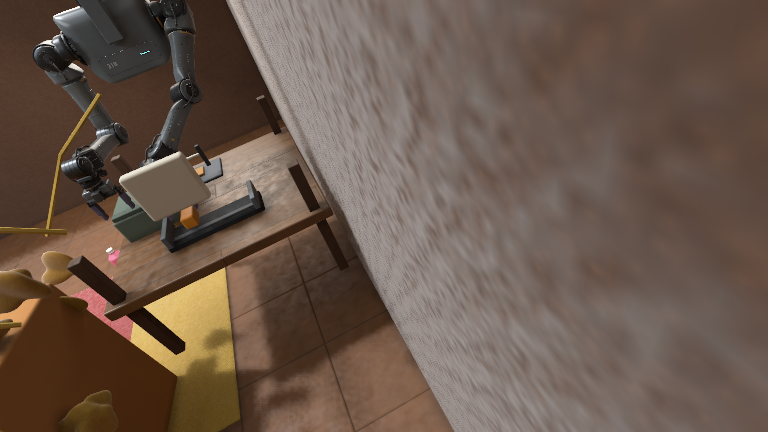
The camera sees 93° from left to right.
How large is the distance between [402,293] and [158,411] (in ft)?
4.946

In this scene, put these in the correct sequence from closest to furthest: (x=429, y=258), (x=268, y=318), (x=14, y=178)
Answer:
(x=429, y=258) < (x=268, y=318) < (x=14, y=178)

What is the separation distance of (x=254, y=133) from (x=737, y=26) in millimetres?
4267

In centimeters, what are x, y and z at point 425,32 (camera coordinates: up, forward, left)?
(9.5, 19.0, -2.1)

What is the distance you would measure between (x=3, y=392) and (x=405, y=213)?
4.715 feet

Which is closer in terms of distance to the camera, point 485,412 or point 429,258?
point 429,258

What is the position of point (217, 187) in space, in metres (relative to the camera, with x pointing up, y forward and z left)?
(0.143, 1.847, 0.836)

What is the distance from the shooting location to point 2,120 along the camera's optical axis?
3165 mm

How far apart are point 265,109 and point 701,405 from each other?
7.096ft

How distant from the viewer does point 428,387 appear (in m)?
1.535

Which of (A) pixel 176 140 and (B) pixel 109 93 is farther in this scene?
(B) pixel 109 93

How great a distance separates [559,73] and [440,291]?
36.1cm

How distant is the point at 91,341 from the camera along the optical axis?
4.787 feet

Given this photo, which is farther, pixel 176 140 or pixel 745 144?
pixel 176 140

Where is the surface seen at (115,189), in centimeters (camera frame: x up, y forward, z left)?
(10.1, 140.8, 102.7)

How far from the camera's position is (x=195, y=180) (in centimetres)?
107.7

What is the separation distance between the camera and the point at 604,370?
0.588ft

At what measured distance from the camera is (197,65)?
3511mm

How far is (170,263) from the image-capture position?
4.842 feet

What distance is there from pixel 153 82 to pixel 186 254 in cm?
276.2

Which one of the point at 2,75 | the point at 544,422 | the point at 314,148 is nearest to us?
the point at 544,422

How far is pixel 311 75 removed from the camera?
0.621 meters

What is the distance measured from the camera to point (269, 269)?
232.0 centimetres
